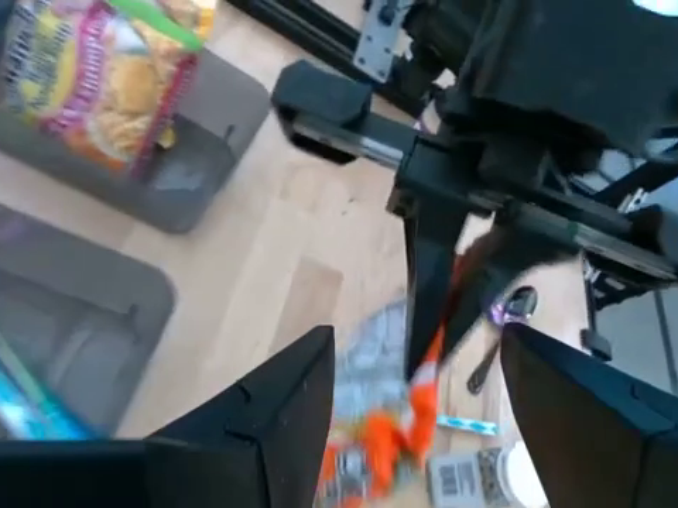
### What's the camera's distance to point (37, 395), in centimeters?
about 29.9 centimeters

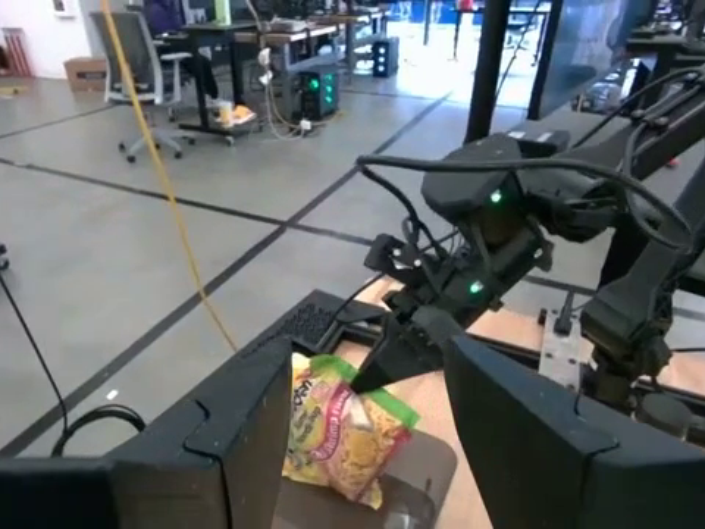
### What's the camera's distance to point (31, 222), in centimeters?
about 290.3 centimeters

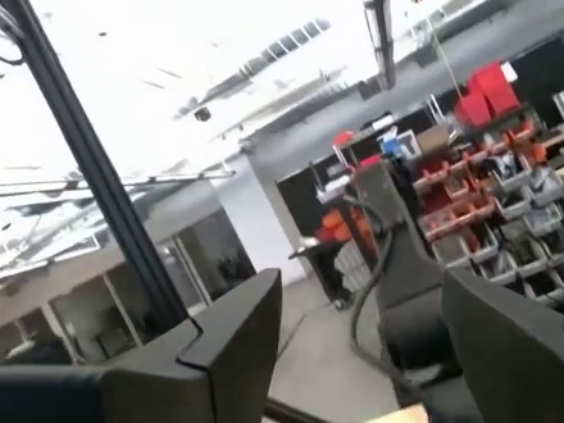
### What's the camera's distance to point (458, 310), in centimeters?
about 9.2 centimeters

